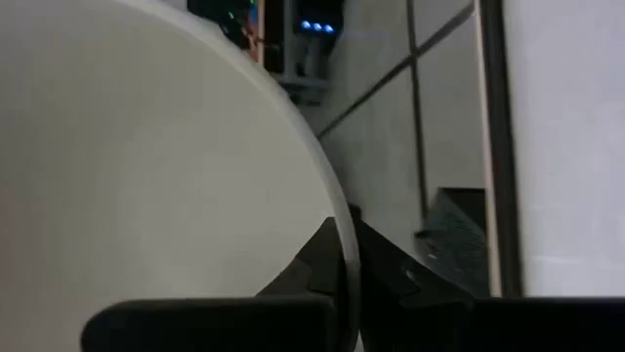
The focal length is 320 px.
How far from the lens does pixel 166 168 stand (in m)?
0.13

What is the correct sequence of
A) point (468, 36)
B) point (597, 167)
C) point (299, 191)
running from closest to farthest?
point (299, 191) → point (597, 167) → point (468, 36)

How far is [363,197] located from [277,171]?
2.10 m

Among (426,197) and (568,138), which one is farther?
(426,197)

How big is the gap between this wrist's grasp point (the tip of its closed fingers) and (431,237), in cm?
83.3

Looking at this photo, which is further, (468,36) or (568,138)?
(468,36)

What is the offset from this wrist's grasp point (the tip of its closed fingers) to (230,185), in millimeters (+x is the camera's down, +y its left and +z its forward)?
(-16, 42, 10)

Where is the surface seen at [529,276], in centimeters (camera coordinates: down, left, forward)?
(11.0, -24.0, 35.0)

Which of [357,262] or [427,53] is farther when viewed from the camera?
[427,53]

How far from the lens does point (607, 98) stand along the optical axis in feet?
0.94

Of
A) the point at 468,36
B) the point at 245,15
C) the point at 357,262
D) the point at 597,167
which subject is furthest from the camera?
the point at 245,15

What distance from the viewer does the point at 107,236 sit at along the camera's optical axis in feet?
0.44

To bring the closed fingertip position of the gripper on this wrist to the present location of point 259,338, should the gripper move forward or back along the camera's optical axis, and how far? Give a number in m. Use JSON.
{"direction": "back", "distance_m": 0.074}

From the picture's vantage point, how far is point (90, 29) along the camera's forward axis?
0.10 m

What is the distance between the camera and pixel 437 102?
1516 mm

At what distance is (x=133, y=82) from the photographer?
0.11 m

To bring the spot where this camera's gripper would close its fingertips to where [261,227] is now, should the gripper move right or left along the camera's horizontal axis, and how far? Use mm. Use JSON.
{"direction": "left", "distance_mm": 31}

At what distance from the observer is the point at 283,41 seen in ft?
7.71

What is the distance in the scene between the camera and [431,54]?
61.99 inches

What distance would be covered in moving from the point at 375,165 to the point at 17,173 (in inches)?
78.36

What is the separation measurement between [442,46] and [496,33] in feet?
4.09

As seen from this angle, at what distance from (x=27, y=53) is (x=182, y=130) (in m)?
0.05

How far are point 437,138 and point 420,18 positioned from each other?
68.4 centimetres

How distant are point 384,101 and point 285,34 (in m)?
0.94

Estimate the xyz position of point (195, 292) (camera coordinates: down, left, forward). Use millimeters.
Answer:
(48, 50, 131)

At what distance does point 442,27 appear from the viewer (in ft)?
4.92

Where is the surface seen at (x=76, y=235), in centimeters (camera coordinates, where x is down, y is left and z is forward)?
(2.4, 10.0, 13.1)
